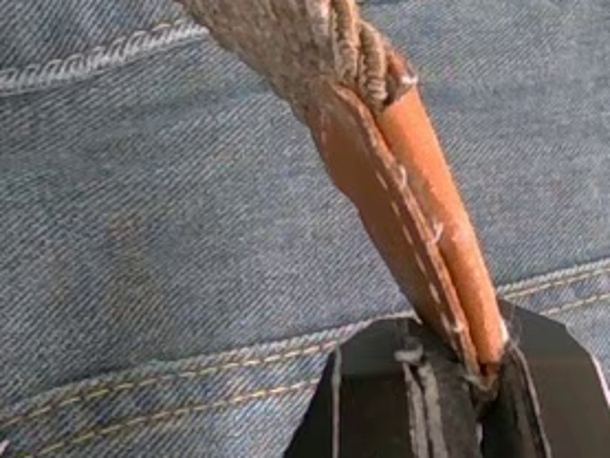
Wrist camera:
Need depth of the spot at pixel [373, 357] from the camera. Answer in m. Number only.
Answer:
0.076
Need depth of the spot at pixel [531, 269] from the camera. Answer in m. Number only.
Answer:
0.204
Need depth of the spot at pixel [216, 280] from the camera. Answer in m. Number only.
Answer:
0.172
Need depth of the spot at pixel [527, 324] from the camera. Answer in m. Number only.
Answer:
0.079
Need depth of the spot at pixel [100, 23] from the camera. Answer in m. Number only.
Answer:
0.178
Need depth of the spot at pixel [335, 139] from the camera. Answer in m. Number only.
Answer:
0.079
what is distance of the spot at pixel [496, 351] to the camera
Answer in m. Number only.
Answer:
0.076
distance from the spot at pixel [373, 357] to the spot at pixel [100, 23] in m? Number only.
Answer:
0.124
